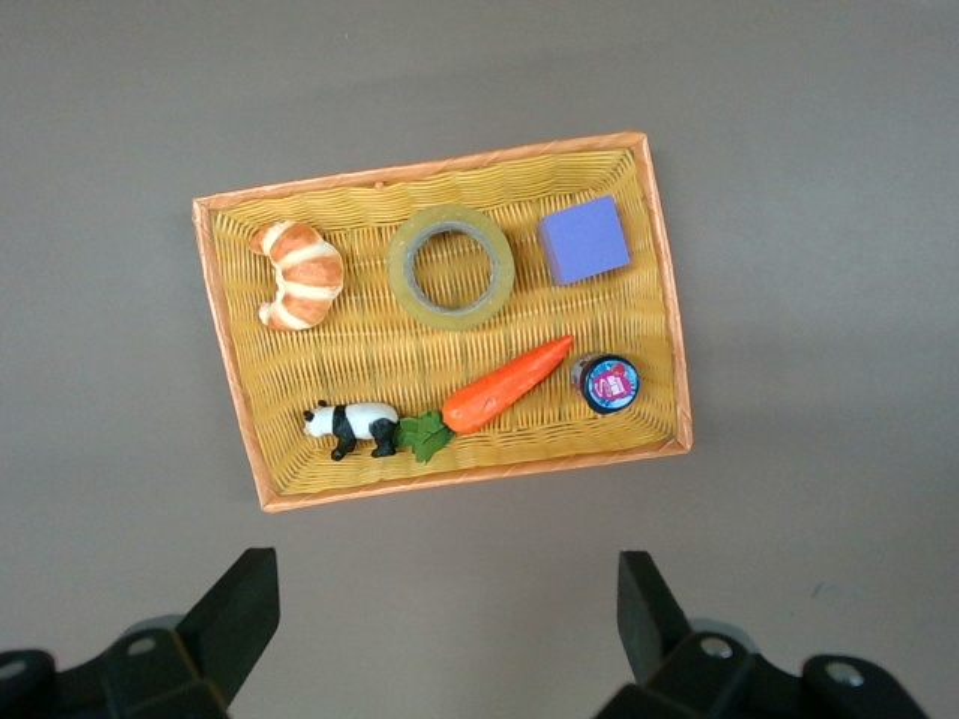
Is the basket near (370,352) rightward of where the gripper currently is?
No.
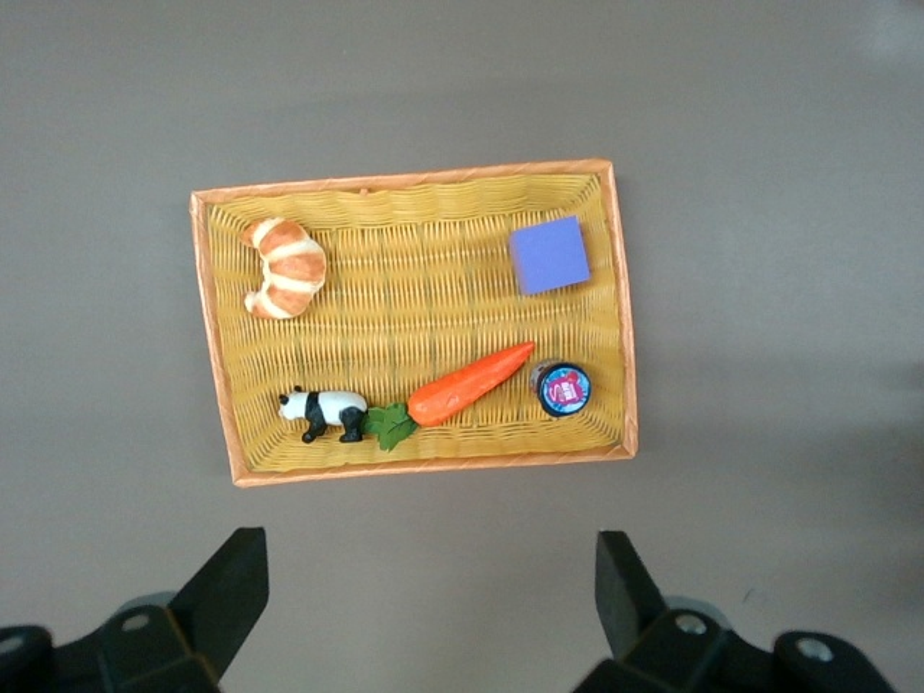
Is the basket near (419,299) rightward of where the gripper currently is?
No.
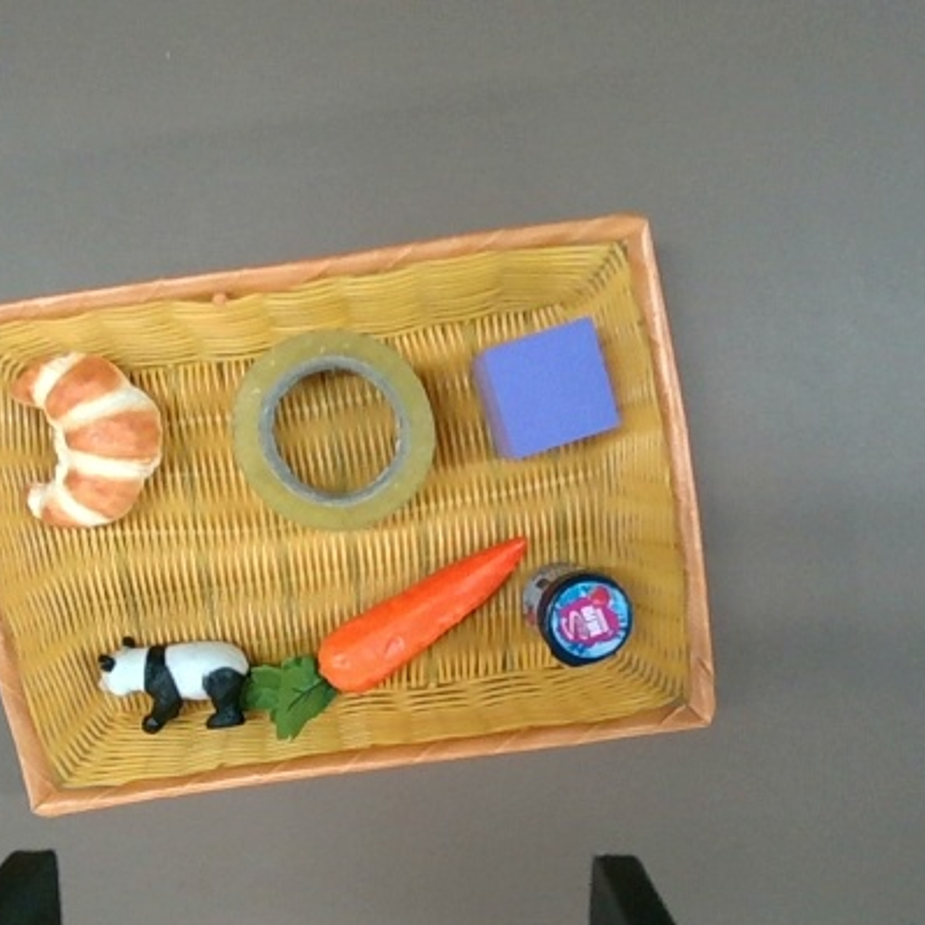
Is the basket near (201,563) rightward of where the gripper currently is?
No.
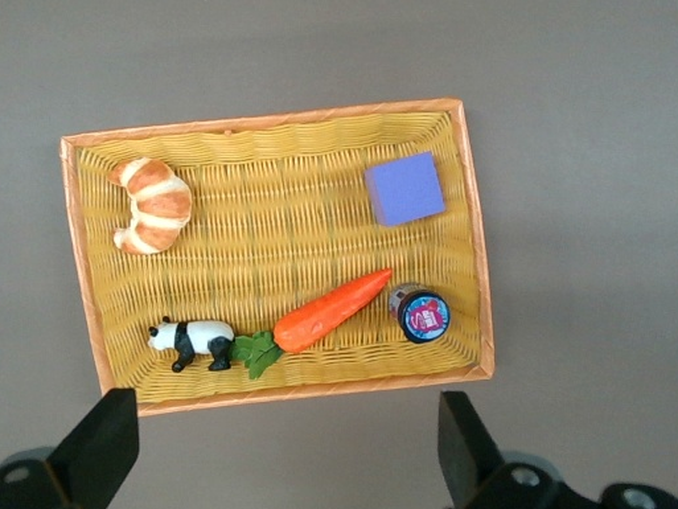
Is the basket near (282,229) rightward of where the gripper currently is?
No.
